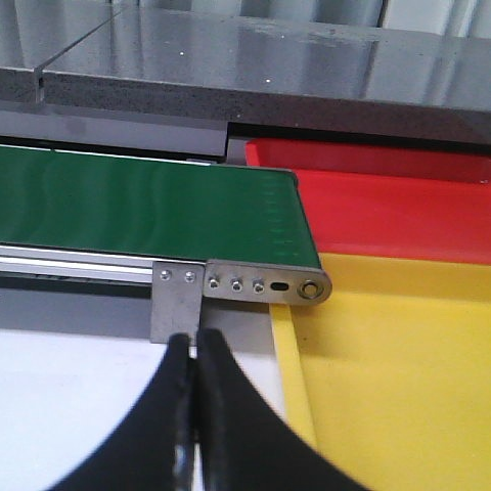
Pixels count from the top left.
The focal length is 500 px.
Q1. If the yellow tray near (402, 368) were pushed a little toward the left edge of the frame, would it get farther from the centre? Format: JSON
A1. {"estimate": "no"}

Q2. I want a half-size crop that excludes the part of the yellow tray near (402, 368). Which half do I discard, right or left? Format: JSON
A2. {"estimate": "right"}

